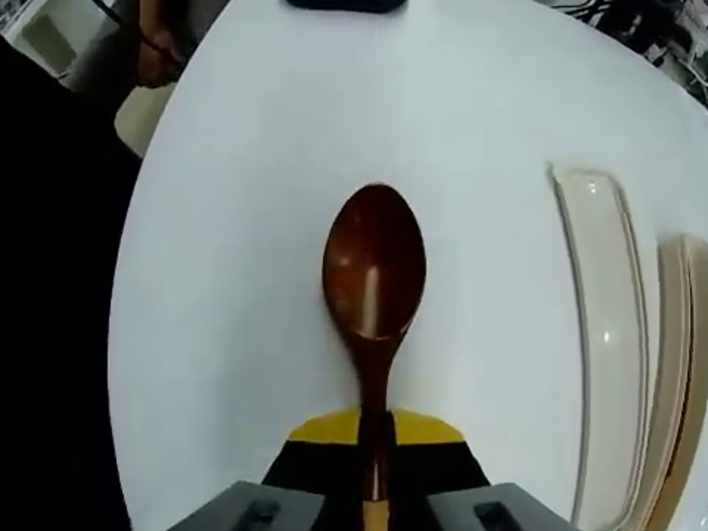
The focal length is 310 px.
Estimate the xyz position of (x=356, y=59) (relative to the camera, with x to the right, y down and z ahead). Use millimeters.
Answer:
(0, -125, 160)

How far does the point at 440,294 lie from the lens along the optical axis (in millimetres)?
132

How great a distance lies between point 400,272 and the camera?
127mm

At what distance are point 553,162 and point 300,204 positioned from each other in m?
0.142

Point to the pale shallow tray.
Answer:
[602,326]

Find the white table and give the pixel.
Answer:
[235, 223]

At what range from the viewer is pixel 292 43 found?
0.165 metres

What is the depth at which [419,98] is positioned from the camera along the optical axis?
15.3 centimetres

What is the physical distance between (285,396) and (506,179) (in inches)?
5.87

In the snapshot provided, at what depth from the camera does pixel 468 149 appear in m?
0.146

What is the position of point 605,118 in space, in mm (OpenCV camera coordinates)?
(183, -111, 155)

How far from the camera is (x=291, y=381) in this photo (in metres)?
0.125

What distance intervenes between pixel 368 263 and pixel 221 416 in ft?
0.318

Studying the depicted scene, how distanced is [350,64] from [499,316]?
0.532 ft

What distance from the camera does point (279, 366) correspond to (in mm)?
127

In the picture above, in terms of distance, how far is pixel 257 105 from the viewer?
0.505 ft

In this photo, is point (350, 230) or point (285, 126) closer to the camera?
point (350, 230)

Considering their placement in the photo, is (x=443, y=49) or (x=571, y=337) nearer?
(x=571, y=337)
